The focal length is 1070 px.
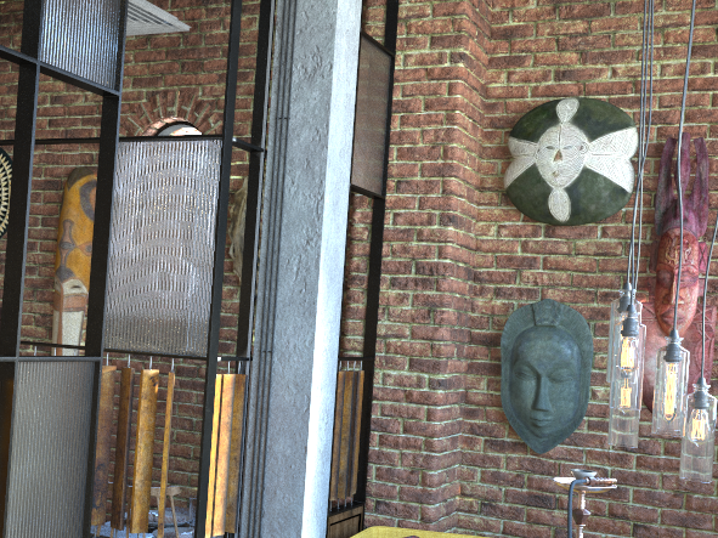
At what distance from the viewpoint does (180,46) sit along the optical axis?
5324 mm

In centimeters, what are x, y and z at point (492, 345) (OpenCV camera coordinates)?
(56, 33, 465)

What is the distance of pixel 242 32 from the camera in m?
5.20

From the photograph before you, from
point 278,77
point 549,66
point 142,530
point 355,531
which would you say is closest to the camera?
point 142,530

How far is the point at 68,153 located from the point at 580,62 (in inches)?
102

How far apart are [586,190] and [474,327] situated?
735mm

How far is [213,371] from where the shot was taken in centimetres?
315

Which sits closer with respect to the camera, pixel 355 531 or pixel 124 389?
pixel 124 389

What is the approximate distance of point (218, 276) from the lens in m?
3.15

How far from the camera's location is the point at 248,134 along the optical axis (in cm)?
515

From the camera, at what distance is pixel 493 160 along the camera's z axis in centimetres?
472

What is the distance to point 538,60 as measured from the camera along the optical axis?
15.3ft

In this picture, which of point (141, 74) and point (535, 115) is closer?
point (535, 115)

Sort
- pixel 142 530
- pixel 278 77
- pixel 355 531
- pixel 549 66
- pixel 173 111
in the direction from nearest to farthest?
pixel 142 530, pixel 278 77, pixel 355 531, pixel 549 66, pixel 173 111

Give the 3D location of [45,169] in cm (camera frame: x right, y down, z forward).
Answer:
(-167, -53, 556)

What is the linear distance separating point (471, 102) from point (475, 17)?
35cm

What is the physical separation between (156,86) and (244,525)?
2743 mm

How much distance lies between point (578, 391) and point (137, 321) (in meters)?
2.00

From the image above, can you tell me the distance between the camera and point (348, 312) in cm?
450

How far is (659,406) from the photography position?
2.82 meters

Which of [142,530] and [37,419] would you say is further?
[142,530]

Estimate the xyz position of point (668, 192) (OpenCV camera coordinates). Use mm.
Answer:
(1194, -296, 4386)

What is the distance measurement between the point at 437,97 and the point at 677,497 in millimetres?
1835
